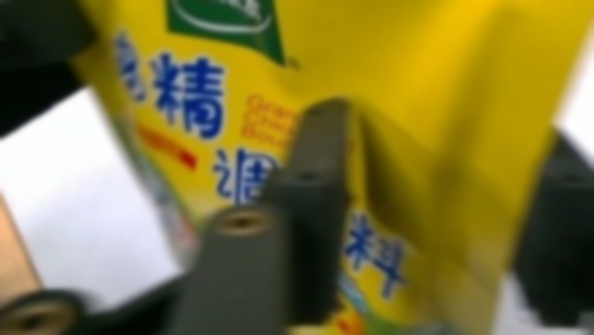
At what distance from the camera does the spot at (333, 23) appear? About 94mm
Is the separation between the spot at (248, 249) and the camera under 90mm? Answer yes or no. Yes
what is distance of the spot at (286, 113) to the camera About 120mm
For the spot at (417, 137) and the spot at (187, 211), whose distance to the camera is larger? The spot at (187, 211)
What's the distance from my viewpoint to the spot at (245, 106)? About 127mm
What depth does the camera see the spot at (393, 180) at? About 95mm
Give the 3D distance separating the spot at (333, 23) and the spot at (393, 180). About 31mm
